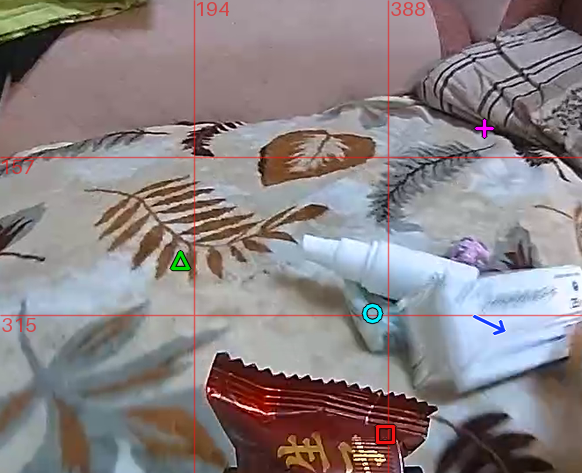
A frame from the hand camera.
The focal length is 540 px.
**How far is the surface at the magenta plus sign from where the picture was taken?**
Approx. 26 in.

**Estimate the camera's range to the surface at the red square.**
Approx. 4 in.

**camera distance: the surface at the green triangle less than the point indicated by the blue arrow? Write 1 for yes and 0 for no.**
0

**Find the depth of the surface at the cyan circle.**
Approx. 11 in.

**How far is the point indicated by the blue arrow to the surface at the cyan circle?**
Approx. 3 in.

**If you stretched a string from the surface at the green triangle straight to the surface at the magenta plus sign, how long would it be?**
Approx. 18 in.

